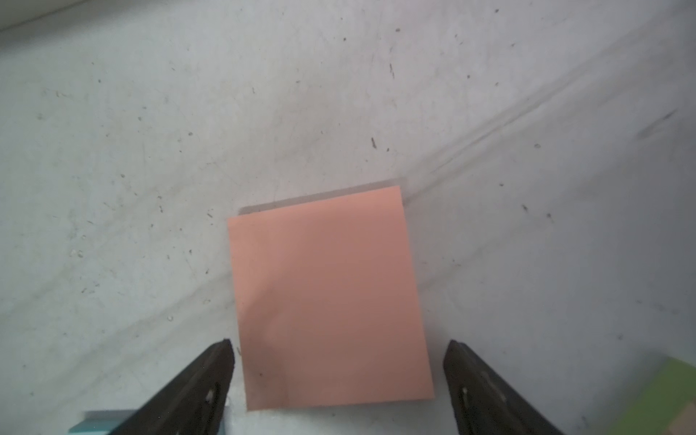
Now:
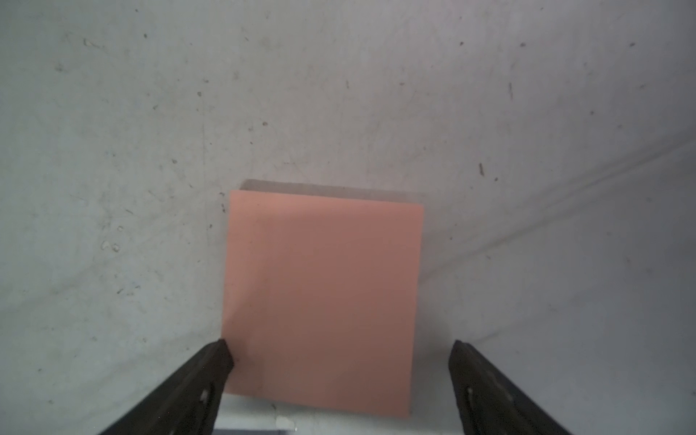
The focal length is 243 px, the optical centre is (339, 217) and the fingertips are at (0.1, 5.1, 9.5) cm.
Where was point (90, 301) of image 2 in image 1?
[62, 301]
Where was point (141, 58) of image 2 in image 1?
[97, 98]
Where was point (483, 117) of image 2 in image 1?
[370, 97]
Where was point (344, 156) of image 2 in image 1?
[255, 150]
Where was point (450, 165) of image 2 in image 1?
[345, 143]
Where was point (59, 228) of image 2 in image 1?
[39, 243]
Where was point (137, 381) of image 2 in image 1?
[98, 369]
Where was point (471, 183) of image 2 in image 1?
[366, 156]
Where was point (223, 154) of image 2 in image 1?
[160, 164]
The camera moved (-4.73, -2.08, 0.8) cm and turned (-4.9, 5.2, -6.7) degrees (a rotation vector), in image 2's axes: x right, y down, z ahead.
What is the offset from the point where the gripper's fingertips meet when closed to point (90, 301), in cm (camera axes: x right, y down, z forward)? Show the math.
Same point in image 1: (62, 301)
Lens distortion: small
With the camera's turn undone = (62, 301) rotated by (4.9, -5.2, 6.7) degrees = (4, 250)
Shift in x = 4 - 90 = -86 px
Pixels from centre = 4 - 339 = -335 px
Depth = (focal length * move right - pixels from centre * move ahead) / shift = (243 * (-4.73) - (-335) * 0.8) / (-86) = (-1149.39 - (-268)) / (-86) = -881.39 / (-86) = 10.2 cm
Right of the camera ~ -10.4 cm
Down from the camera ~ 3.3 cm
Offset = (right, down, depth) - fingertips = (-10.4, 3.3, 10.2) - (0.1, 5.1, 9.5) = (-10.5, -1.8, 0.7) cm
If I closed now, would that point be between the fingertips? no
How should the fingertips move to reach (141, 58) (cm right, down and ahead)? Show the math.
Same point in image 1: (97, 98)
Lens distortion: small
With the camera's turn undone = (97, 98) rotated by (4.9, -5.2, 6.7) degrees = (53, 22)
Shift in x = 53 - 141 = -88 px
Pixels from centre = 53 - 339 = -286 px
Depth = (focal length * move right - pixels from centre * move ahead) / shift = (243 * (-4.73) - (-286) * 0.8) / (-88) = (-1149.39 - (-228.8)) / (-88) = -920.59 / (-88) = 10.5 cm
Right of the camera ~ -8.5 cm
Down from the camera ~ -6.5 cm
Offset = (right, down, depth) - fingertips = (-8.5, -6.5, 10.5) - (0.1, 5.1, 9.5) = (-8.6, -11.6, 1.0) cm
If I closed now, would that point be between the fingertips? no
